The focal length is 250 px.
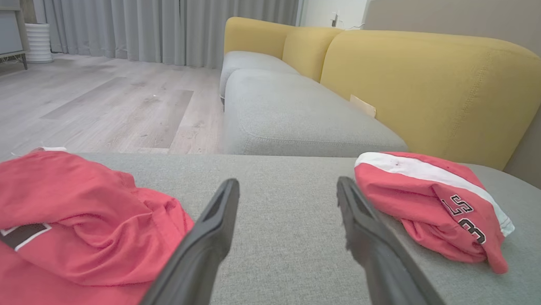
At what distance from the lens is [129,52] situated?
3.381 m

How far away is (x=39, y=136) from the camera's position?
4.018 ft

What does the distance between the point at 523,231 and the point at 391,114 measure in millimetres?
671

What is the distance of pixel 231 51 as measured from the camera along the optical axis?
9.276ft

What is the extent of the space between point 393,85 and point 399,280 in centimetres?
104.0

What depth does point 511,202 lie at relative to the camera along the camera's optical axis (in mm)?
416

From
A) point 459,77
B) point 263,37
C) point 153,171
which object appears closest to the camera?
point 153,171

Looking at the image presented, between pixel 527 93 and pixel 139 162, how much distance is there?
0.991 m

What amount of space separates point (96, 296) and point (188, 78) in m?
2.883

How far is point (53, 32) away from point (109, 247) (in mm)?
4102

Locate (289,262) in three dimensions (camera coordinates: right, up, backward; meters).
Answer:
(0.019, -0.111, -0.248)

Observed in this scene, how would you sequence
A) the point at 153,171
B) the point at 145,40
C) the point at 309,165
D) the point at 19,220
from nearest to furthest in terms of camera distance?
1. the point at 19,220
2. the point at 153,171
3. the point at 309,165
4. the point at 145,40

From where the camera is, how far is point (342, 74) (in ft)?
4.539

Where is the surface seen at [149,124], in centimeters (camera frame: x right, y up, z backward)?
(-70.1, 16.1, -152.1)

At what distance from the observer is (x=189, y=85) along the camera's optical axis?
255.9cm

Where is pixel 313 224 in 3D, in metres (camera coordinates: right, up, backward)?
(0.052, -0.087, -0.300)

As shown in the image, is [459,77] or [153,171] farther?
[459,77]

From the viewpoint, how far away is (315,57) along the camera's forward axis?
176.1 cm

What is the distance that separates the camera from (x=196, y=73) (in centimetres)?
315.2

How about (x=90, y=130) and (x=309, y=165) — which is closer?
(x=309, y=165)

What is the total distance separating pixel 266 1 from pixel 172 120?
8.590 ft

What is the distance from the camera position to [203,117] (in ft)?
5.769

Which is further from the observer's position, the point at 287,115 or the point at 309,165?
the point at 287,115
